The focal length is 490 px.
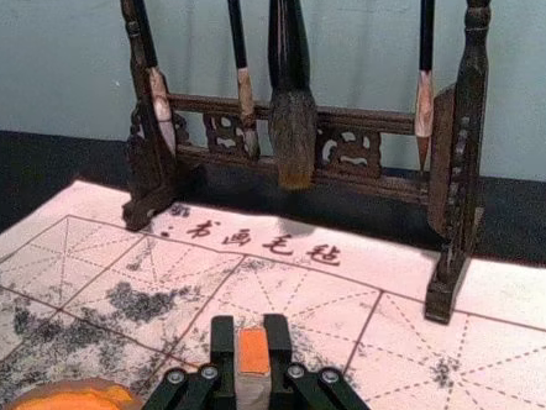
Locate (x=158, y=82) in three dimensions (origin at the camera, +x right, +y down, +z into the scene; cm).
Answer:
(-8.8, -9.5, 36.5)

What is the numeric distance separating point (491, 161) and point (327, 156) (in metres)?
0.160

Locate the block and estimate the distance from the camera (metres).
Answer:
(253, 350), 0.146 metres

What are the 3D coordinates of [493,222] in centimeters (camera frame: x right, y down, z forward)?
(15.8, 1.2, 36.7)

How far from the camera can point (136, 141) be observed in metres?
0.395

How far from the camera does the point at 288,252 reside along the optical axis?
36.2 centimetres

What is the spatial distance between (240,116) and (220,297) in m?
0.127

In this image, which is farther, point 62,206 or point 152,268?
point 62,206

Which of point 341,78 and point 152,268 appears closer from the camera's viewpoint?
point 152,268

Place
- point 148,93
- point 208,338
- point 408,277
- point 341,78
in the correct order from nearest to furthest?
point 208,338 → point 408,277 → point 148,93 → point 341,78

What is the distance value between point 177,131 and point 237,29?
146 millimetres

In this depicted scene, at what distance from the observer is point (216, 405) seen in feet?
0.447

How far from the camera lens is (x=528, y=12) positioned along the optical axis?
355mm

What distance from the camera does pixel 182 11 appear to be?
18.56 inches

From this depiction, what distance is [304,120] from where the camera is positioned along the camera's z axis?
0.304 metres

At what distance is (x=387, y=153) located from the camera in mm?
446

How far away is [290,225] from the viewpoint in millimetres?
392

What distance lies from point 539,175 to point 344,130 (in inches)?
7.43

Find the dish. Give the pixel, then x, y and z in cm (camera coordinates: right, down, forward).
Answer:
(100,387), at (-9.2, 9.7, 25.7)
